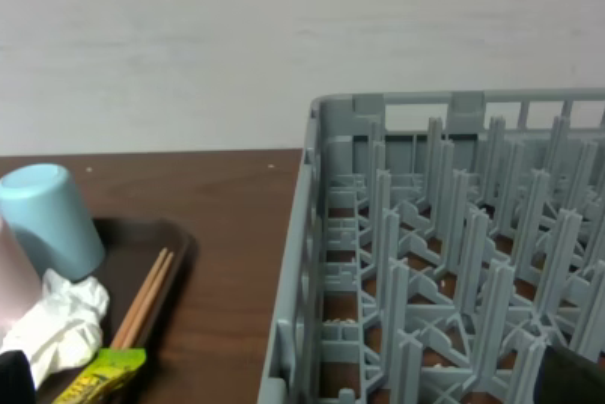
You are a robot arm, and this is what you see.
Prompt: For a grab at the centre of this view, which way would the grab be too far relative to the light-blue cup, left or right? Format: JSON
Response: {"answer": "right"}

Prompt: Judged from the camera's view, is the sentence 'the light-blue cup is not on the gripper's right' true or false? Format: JSON
Response: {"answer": "true"}

